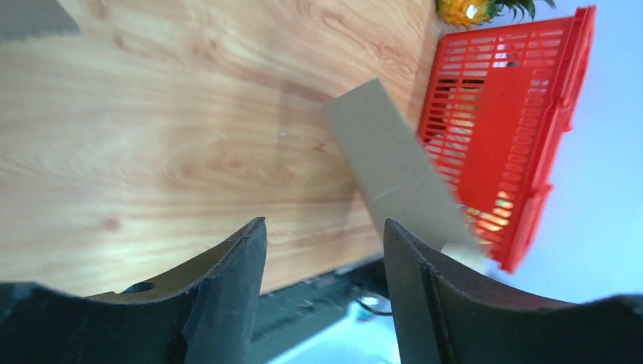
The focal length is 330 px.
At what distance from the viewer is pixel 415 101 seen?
64.5 cm

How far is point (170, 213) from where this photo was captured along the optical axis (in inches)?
11.91

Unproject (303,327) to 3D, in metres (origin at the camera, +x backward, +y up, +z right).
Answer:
(-0.524, -0.229, -0.038)

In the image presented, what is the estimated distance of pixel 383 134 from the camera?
0.297 meters

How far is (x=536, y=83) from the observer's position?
0.530 meters

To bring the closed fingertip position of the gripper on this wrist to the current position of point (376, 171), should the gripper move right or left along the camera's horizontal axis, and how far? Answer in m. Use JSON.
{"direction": "right", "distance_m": 0.045}

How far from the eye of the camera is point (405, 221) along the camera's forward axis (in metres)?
0.270

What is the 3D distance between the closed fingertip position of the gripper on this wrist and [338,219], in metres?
0.388

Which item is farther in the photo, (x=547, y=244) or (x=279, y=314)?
(x=547, y=244)

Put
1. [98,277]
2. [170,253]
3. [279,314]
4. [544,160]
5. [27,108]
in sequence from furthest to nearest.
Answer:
[544,160] > [279,314] > [170,253] > [98,277] > [27,108]

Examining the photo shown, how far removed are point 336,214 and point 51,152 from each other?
0.371 m

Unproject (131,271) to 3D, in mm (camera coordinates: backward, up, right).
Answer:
(-287, -76, -173)

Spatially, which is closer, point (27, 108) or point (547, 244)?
point (27, 108)

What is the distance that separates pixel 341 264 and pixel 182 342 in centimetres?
53.3

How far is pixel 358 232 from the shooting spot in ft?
1.964

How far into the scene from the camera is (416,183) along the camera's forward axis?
277mm

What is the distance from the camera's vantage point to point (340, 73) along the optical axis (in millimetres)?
441

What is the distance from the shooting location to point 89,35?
0.222 meters

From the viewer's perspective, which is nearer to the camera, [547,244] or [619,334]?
[619,334]

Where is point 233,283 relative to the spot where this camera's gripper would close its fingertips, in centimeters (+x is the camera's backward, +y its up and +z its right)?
(5.5, -1.1, -2.5)

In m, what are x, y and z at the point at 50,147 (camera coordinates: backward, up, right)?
(-0.221, 0.026, -0.189)

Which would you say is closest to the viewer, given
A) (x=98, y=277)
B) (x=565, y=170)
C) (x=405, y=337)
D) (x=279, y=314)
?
(x=405, y=337)

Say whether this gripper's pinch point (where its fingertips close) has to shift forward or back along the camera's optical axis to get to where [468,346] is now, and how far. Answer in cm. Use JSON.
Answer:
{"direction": "back", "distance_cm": 8.9}

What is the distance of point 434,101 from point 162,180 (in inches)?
21.10

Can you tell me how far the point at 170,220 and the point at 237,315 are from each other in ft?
0.779

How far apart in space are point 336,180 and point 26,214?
0.356 metres

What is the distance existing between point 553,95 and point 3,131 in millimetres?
645
